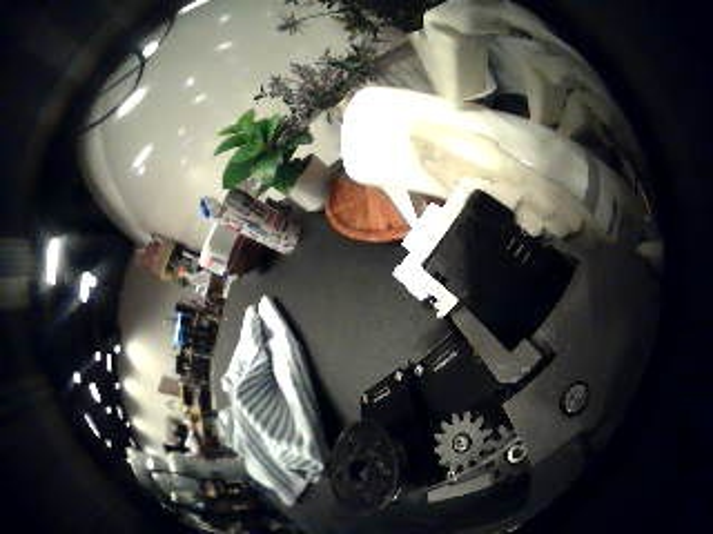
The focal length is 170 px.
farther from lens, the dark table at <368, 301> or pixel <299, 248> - pixel <299, 248>
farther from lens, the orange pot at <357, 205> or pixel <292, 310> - pixel <292, 310>
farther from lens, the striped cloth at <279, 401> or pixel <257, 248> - pixel <257, 248>
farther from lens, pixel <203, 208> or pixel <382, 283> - pixel <203, 208>
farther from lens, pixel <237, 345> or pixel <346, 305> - pixel <237, 345>
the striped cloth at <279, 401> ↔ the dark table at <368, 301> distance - 19.2 centimeters
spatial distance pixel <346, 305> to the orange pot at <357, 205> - 12.7 centimeters
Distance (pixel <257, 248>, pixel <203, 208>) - 26.2 centimeters
